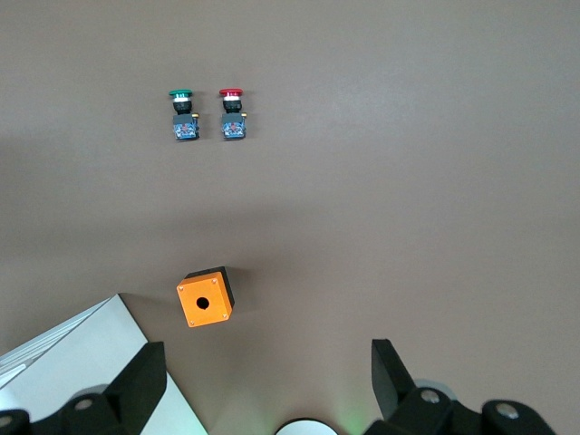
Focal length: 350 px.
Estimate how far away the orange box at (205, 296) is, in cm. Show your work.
Real size ≈ 8.6 cm
Opposite edges: (181, 304), (230, 290)
Size in pixels = √((230 − 181)² + (304 − 290)²) = 51 px
Depth = focal length × real size ÷ size in pixels = 350 × 8.6 ÷ 51 = 59.0 cm
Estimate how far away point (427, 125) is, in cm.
59.3
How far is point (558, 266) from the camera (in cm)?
63.8
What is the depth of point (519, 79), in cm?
57.4
